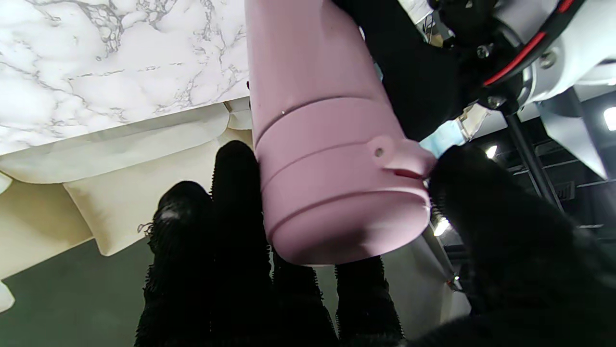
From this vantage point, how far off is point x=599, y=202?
Depth: 2.861 m.
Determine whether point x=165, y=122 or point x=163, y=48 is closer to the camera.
It's point x=163, y=48.
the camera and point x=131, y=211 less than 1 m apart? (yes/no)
Yes
